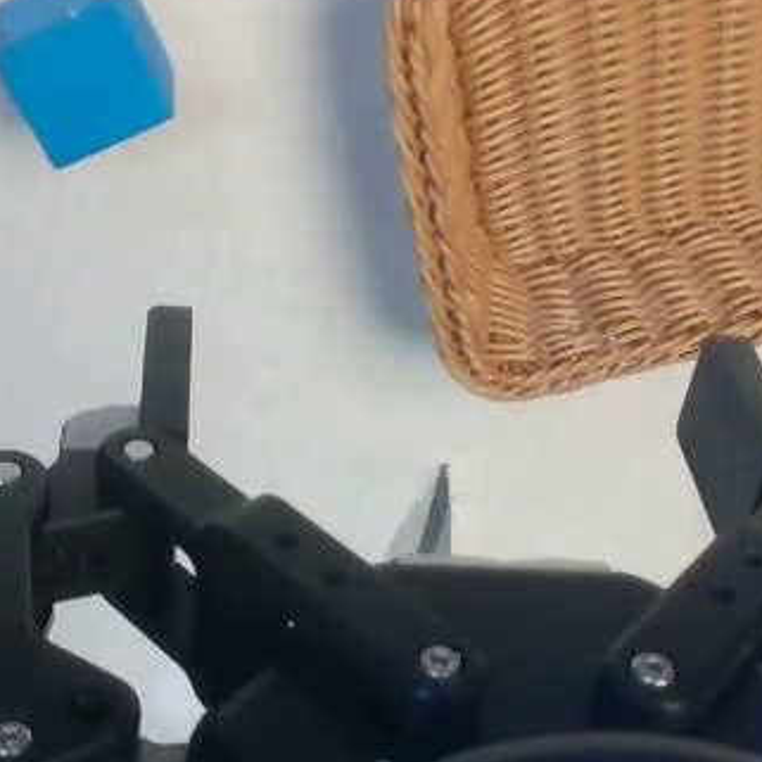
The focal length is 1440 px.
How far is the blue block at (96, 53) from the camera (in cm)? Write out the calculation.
Actual size ≈ 5.8 cm
Edge pixels: (12, 96), (152, 26)
Size in pixels = sqrt((152 - 12)^2 + (96 - 26)^2) = 157 px
Depth = focal length * actual size / size in pixels = 1440 * 5.8 / 157 = 53.2 cm
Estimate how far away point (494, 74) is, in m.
0.559
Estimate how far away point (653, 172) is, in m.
0.591
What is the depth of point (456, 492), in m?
0.711
